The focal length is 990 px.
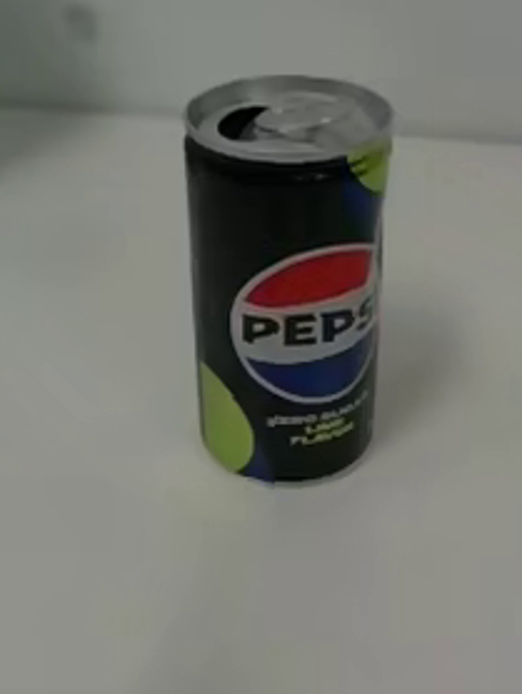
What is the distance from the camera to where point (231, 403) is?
269mm

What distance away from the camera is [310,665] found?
0.763 feet

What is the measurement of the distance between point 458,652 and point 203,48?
1.127 feet

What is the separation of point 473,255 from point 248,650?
20.7 cm

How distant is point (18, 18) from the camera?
499 millimetres

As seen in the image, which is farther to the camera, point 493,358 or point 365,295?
point 493,358

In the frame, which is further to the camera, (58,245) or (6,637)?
(58,245)

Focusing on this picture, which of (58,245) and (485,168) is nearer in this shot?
(58,245)

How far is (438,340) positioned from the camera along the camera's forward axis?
342mm

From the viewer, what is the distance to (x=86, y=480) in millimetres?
285

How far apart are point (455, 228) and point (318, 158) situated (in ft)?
0.637

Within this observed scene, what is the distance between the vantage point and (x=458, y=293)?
367 mm

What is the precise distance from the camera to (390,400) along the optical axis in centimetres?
31.5

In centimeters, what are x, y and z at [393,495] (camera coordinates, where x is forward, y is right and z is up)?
(27.9, 3.7, -4.2)

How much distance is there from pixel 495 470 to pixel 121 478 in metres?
0.108

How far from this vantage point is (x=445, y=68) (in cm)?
46.6

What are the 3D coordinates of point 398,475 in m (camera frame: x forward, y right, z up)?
(0.286, 0.039, -0.037)

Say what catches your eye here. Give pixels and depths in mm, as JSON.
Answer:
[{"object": "can", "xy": [285, 275], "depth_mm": 242}]
